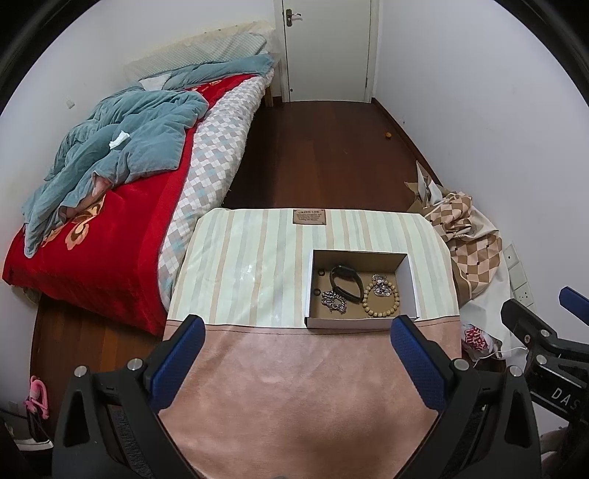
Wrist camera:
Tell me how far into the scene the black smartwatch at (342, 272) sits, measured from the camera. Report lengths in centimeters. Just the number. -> 41.5
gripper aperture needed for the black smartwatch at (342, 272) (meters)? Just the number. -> 0.075
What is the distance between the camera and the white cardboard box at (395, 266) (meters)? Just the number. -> 0.409
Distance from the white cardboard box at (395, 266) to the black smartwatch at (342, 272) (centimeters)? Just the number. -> 10.8
